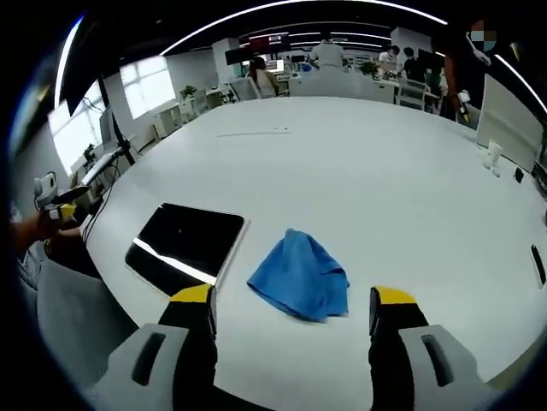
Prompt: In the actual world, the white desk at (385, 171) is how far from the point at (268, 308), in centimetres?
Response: 32.8 cm

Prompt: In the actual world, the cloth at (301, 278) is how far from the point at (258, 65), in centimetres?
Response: 237.8 cm

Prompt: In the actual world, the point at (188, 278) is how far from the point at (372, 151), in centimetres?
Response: 44.9 cm

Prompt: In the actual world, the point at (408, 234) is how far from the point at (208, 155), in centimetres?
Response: 49.9 cm

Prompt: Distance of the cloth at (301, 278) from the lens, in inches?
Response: 6.8 in

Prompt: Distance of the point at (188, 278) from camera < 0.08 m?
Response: Nope

